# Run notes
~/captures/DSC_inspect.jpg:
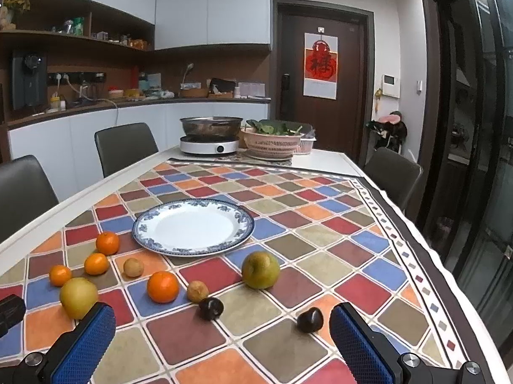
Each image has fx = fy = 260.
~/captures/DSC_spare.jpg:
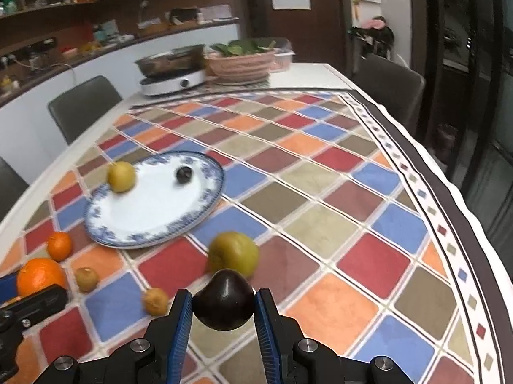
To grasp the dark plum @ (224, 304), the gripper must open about 28mm.
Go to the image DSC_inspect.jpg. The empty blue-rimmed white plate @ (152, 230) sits 456mm from the camera.
